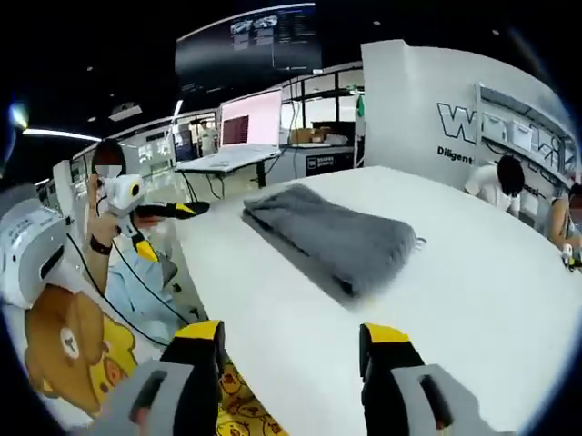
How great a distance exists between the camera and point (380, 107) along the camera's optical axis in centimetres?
219.1

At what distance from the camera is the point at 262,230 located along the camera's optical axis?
395 mm

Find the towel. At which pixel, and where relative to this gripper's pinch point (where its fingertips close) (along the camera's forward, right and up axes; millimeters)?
(332, 236), offset (191, 57, 48)

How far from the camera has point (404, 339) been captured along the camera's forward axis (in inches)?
2.99

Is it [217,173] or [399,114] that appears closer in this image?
[217,173]

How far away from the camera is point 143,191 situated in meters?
0.299

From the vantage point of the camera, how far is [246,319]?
0.682 ft

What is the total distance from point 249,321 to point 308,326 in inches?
2.72

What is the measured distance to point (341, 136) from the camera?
246.8cm

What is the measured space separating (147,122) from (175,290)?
18.830ft

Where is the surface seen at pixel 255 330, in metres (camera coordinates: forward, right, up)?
(0.194, -0.041, -0.110)

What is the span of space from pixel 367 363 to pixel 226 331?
172 mm

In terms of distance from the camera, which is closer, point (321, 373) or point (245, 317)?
point (321, 373)

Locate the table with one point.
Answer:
[455,300]

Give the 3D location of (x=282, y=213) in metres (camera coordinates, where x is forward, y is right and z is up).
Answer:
(0.393, -0.019, 0.038)

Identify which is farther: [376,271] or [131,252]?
[131,252]

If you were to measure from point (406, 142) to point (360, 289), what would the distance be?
2781 millimetres

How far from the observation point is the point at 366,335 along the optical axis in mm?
89

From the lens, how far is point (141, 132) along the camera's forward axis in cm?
381.4
